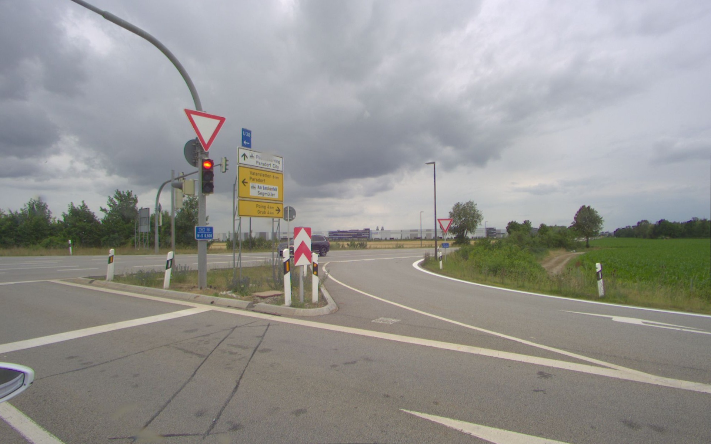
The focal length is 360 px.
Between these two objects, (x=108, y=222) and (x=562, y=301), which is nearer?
(x=562, y=301)

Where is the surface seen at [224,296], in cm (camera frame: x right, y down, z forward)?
(-302, 149, 839)

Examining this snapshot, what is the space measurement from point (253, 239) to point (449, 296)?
37.9 meters

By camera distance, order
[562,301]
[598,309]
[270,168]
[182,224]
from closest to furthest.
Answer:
[598,309]
[562,301]
[270,168]
[182,224]

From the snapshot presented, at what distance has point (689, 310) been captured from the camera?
853 cm

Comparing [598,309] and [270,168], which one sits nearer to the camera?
[598,309]

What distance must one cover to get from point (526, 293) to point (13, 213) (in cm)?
4876

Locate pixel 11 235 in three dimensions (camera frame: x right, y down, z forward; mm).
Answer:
(-34161, 682, 36049)

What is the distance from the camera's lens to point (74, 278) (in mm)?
12152

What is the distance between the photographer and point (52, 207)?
3922 cm

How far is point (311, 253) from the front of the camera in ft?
25.6

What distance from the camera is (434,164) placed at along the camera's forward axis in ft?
86.7

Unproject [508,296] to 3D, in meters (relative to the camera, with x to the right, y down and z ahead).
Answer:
(4.26, 1.83, 10.13)

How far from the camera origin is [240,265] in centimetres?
1950

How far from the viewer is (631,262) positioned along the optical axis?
110 feet

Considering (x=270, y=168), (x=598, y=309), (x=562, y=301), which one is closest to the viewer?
(x=598, y=309)

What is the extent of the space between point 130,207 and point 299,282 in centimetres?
3836

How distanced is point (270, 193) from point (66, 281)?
6.88 meters

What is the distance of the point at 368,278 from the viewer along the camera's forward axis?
14.0m

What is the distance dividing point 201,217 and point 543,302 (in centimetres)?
3860

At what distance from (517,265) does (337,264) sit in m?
9.67

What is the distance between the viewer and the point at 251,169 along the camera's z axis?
41.7 feet

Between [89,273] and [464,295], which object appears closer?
[464,295]
